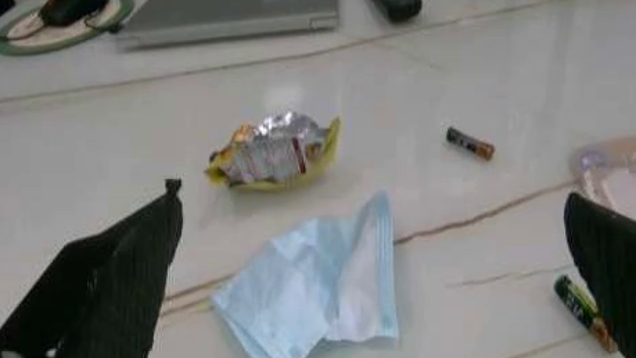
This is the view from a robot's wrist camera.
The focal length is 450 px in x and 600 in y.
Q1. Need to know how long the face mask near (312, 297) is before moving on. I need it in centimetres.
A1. approx. 11.7 cm

